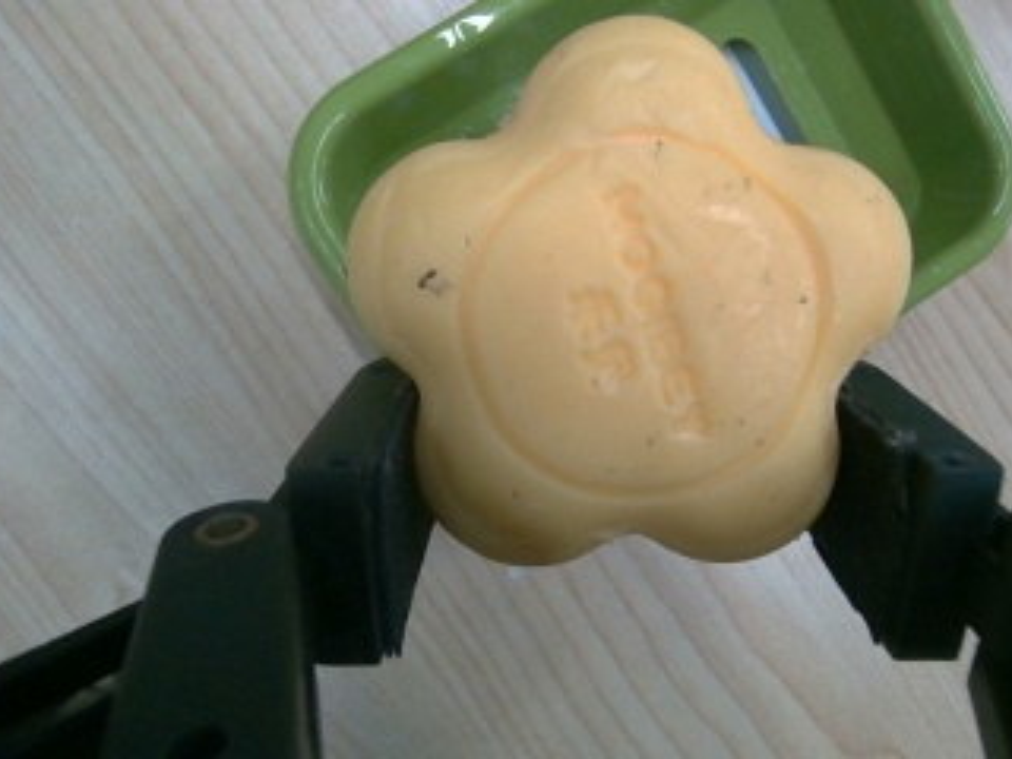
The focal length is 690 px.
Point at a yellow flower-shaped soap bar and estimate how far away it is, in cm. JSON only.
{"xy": [627, 267], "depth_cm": 6.6}
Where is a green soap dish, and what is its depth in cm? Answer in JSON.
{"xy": [861, 67], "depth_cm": 13.6}
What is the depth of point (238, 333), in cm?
15.2
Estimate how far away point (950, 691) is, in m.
0.180
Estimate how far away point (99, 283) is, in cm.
14.7
